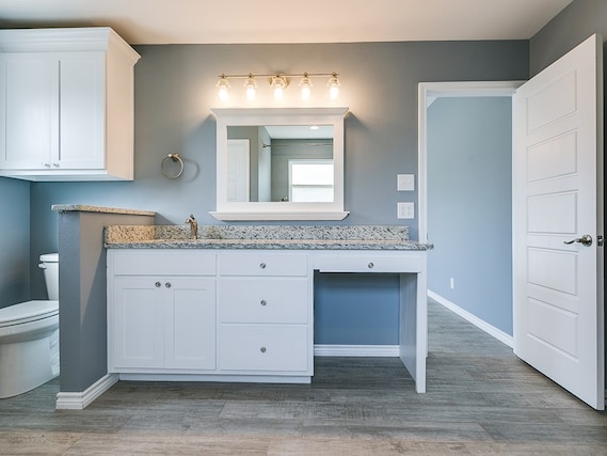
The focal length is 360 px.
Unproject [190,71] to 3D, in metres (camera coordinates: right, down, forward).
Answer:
(-0.83, -1.15, 2.62)

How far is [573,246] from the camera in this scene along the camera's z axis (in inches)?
75.6

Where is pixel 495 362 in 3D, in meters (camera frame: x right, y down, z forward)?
(1.33, 0.93, 2.46)

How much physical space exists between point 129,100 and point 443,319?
3.39 metres

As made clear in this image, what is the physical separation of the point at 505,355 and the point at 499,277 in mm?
658

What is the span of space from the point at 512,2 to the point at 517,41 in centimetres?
49

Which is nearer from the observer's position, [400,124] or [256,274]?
[256,274]

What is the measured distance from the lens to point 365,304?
260 centimetres

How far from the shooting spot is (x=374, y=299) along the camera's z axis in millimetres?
2596

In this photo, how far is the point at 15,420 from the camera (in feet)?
5.74

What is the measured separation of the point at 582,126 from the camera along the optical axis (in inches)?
73.0

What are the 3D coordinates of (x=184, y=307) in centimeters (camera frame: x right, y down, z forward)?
(-68, 45, 204)

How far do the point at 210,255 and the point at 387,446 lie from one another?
1.29 metres

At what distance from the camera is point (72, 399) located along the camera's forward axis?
1.85 m

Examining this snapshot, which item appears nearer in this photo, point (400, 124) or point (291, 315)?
point (291, 315)

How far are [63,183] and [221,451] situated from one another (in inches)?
87.5

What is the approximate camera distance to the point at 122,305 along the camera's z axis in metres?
2.05

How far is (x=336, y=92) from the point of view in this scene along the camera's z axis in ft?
8.22

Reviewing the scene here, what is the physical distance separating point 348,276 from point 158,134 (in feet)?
5.72

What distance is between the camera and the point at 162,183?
8.67 feet

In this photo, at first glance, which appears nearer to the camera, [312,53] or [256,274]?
[256,274]
